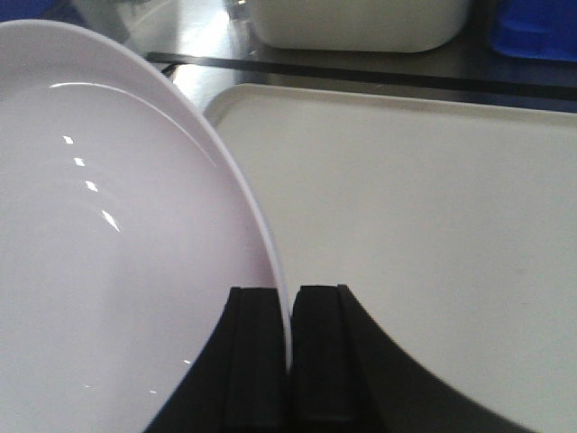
Prompt: Please determine how far apart the spot at pixel (x=235, y=71) and the tray at (x=432, y=226) are. Use cm.
Response: 28.8 centimeters

Prompt: Are the camera and the tray at (x=432, y=226) separated by more than 10 centimeters? Yes or no?
Response: Yes

Prompt: I'd like the distance from the camera to the spot at pixel (x=386, y=273). Use cm.
Response: 30.5 centimeters

Prompt: Could you check which is nearer to the camera, the spot at pixel (x=537, y=170) or the spot at pixel (x=101, y=203)?
Response: The spot at pixel (x=101, y=203)

Prompt: State how much farther from the camera the spot at pixel (x=235, y=71) is than the spot at pixel (x=532, y=138). Use cm.
Response: 14.8 centimeters

Prompt: Find the depth of the spot at pixel (x=325, y=245). Use cm.
Response: 32.9 centimeters

